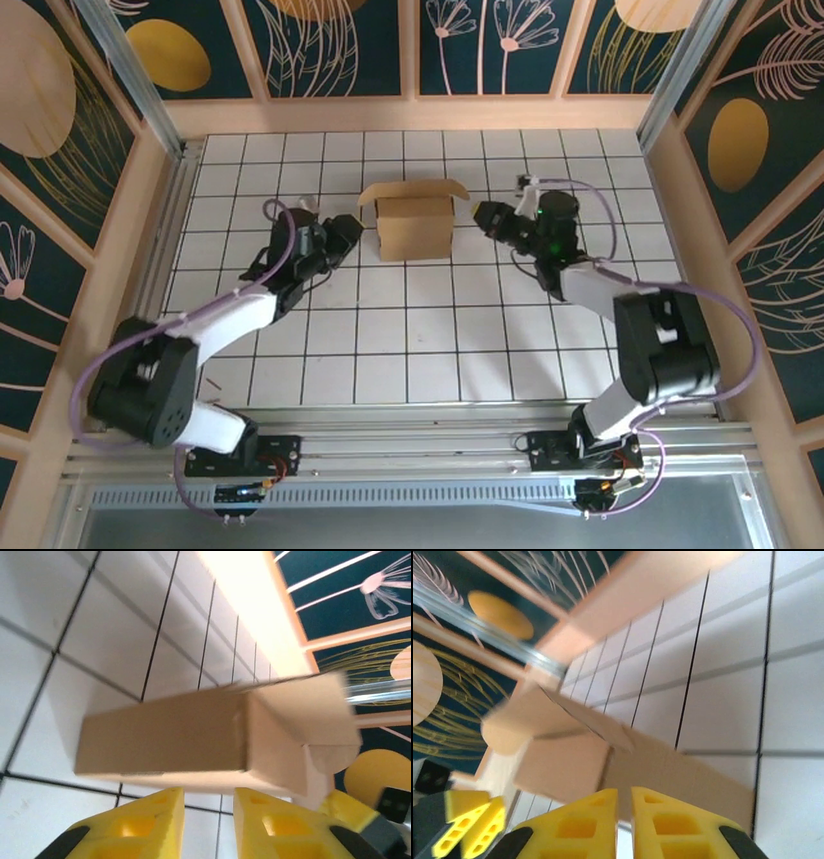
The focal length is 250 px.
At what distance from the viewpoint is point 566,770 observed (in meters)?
0.170

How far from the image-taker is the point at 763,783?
0.702ft

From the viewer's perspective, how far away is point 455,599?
0.676m

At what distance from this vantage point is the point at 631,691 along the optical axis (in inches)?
17.59

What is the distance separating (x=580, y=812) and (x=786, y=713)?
0.726 ft

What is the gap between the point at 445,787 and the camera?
31.1 centimetres

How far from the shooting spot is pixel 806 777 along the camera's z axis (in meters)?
0.192

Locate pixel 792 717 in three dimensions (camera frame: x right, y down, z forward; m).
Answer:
(0.151, 0.008, 0.218)

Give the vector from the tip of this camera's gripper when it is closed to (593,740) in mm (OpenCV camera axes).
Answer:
(-18, -14, 67)

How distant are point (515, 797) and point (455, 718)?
0.275 m

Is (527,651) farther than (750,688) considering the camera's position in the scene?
Yes

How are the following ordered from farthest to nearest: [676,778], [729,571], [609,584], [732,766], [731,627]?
[609,584] → [729,571] → [731,627] → [732,766] → [676,778]

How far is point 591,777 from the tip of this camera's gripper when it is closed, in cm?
5.9

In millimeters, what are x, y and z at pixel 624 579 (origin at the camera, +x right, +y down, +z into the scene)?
(12, -237, 463)

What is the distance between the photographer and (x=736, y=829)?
0.062 metres

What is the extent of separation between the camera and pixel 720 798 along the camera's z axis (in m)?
0.193

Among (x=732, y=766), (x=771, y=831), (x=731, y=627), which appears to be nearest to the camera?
(x=771, y=831)

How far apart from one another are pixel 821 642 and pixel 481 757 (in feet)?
2.564

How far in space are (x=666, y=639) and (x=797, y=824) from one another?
32.0 cm

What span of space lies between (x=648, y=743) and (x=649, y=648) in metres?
0.322

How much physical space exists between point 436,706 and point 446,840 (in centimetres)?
56.8

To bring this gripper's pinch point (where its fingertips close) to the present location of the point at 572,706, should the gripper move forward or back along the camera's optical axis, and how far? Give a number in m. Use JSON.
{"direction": "forward", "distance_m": 0.060}

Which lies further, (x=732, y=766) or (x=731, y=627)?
(x=731, y=627)

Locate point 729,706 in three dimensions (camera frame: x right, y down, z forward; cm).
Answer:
(12.0, -0.1, 27.3)

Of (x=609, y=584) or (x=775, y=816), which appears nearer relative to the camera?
(x=775, y=816)

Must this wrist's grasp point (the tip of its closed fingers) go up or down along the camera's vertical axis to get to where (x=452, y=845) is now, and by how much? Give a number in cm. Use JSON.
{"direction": "down", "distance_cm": 9.4}

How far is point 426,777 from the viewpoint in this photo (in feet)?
0.972
